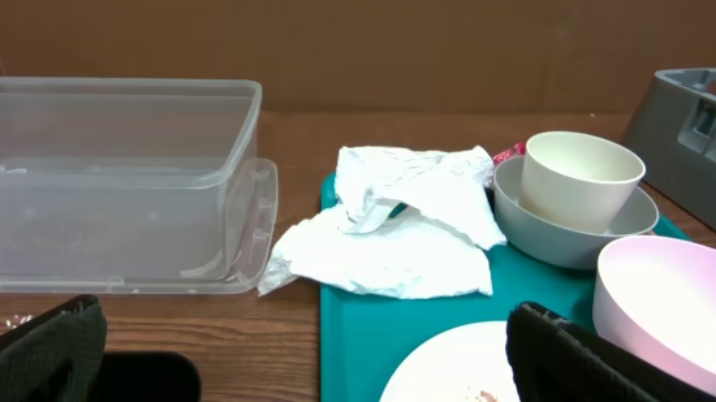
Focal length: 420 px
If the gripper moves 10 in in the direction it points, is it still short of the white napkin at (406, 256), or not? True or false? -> false
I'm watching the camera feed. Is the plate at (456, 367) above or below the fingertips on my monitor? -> In the 2D image, the plate at (456, 367) is below the fingertips.
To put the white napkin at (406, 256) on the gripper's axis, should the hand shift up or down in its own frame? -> Shift down.
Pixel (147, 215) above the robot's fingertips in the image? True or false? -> True.
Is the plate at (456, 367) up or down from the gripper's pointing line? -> It's down.
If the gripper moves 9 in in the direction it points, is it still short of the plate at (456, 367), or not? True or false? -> false
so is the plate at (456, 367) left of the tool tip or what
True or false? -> false
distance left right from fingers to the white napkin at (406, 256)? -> From here, 73 mm right.
